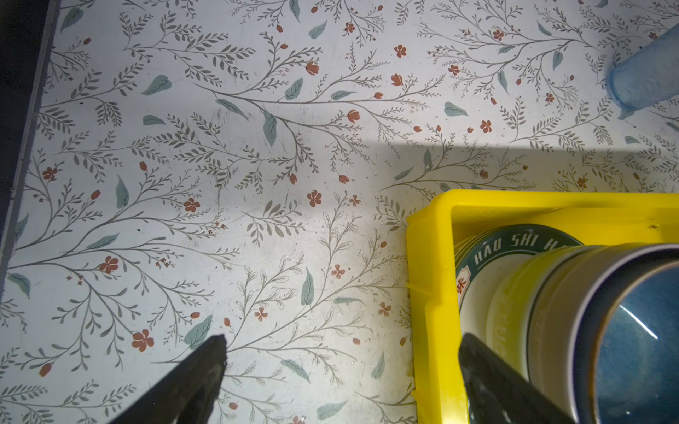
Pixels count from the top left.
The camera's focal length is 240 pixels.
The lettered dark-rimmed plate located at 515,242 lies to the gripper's right.
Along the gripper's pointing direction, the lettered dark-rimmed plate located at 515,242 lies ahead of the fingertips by 0.138 meters.
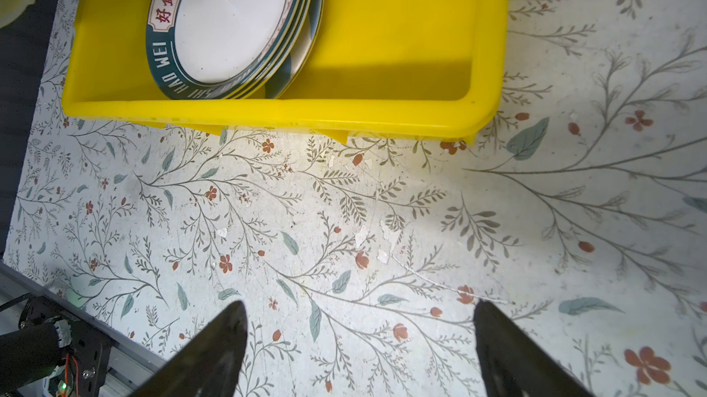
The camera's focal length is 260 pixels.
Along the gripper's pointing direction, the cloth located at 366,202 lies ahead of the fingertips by 0.125 meters.
